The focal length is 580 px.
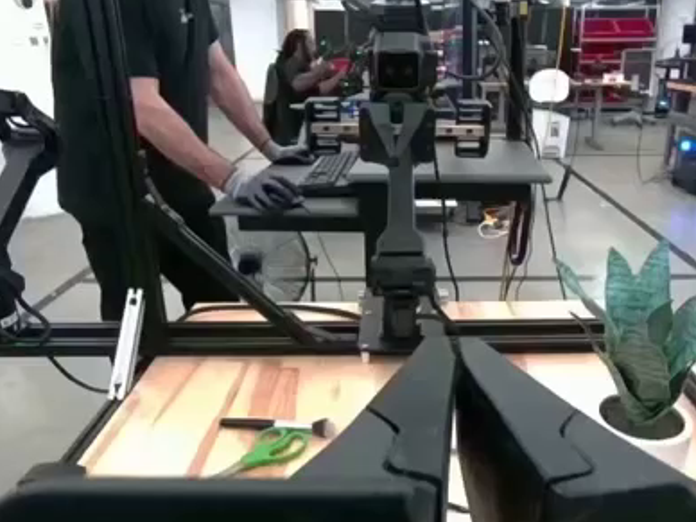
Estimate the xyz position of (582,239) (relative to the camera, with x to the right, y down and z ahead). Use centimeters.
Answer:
(152.3, -14.0, 366.4)

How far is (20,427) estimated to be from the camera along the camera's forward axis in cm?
212.9

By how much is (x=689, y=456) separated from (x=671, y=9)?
524.9 cm

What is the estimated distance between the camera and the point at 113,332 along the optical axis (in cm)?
90.2

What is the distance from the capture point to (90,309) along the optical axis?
3012 millimetres

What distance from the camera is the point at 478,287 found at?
281.0 centimetres

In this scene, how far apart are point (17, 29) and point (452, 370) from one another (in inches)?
185.54

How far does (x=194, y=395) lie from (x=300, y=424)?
16.7 cm

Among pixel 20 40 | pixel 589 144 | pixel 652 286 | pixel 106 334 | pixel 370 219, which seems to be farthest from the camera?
pixel 589 144

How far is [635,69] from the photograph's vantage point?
190.69 inches

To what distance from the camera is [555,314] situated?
91.2 centimetres

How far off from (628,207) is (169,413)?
4262 mm

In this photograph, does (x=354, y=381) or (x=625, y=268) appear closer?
(x=625, y=268)

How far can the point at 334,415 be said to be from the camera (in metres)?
0.719

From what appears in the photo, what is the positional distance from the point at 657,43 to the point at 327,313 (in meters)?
5.087

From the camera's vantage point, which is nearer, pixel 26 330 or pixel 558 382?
pixel 558 382

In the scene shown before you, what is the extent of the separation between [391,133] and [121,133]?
1.295ft

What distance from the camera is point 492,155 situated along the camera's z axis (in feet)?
4.789

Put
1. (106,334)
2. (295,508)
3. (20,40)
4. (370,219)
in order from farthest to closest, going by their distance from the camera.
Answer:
(20,40) → (370,219) → (106,334) → (295,508)

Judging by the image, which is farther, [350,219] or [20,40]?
[20,40]

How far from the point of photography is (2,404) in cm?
226.6

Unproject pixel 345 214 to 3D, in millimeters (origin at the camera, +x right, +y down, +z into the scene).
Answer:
(-3, -103, 1295)

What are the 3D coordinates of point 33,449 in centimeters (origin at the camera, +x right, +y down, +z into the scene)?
(-103.9, 62.6, 201.8)
